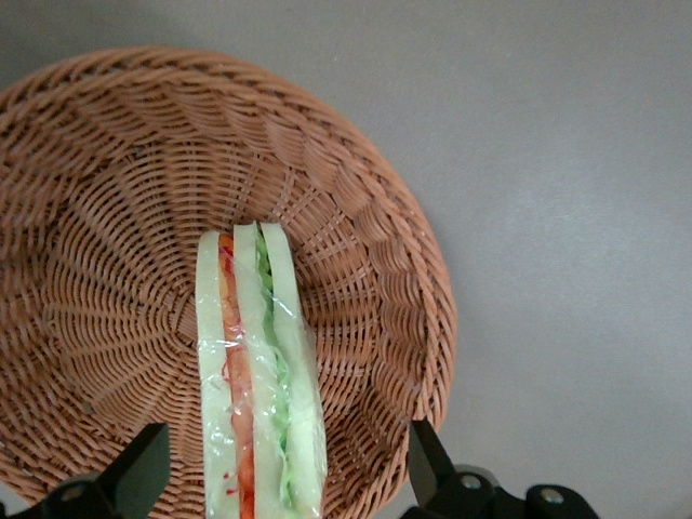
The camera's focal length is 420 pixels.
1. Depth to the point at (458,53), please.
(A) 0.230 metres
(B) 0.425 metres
A
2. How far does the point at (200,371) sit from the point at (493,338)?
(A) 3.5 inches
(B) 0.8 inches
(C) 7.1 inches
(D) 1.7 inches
C
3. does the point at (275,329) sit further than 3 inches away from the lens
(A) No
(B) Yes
B
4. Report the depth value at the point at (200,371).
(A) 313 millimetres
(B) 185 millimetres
B
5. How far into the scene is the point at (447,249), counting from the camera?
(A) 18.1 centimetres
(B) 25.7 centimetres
B
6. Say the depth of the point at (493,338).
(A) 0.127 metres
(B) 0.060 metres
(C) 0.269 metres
C
